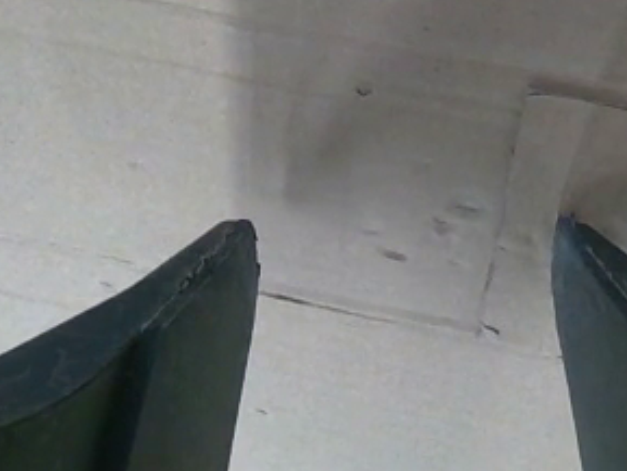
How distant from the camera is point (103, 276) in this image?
0.189 meters

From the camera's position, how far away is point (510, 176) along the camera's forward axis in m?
0.145

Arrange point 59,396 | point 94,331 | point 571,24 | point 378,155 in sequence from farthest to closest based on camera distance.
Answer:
point 378,155
point 571,24
point 94,331
point 59,396

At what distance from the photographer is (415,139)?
0.146 m

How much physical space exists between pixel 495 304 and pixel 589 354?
0.147 ft

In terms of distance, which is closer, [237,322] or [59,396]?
[59,396]

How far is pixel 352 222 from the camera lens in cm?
16.1

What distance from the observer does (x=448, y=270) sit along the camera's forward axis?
0.161m

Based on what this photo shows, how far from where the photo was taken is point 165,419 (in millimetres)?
103

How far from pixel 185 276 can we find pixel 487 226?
0.195ft

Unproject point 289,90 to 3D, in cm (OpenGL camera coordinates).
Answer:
(-0.4, 2.5, -14.8)

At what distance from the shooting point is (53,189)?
17.9 centimetres

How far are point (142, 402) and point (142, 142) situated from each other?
0.081 m

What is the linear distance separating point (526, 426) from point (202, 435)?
8.6cm

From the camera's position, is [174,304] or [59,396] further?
[174,304]

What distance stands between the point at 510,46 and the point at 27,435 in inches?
3.66

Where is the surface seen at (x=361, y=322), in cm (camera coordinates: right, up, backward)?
(1.0, -1.7, -17.5)

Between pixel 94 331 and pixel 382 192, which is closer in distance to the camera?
pixel 94 331

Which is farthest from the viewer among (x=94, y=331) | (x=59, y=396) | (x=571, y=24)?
(x=571, y=24)

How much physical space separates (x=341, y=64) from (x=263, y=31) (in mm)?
14

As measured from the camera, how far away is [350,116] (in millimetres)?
147

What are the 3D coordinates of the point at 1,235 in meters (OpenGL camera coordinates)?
(-0.066, 0.001, -0.191)

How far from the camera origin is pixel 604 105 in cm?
13.2
